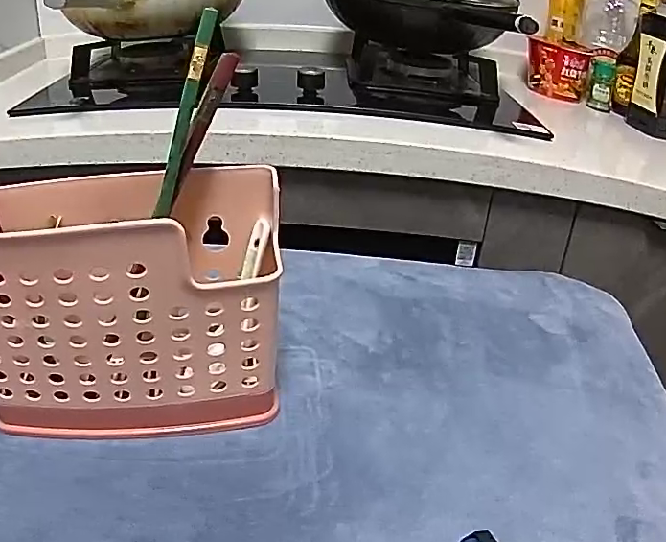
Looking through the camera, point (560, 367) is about 0.44 m away.
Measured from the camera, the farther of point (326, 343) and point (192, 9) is point (192, 9).
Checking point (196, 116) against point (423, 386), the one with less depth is point (196, 116).
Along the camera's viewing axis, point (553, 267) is 0.77 m out.
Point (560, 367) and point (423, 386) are 0.12 m apart.
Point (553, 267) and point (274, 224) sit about 0.55 m from each other.
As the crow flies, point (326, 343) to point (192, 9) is 0.62 m.
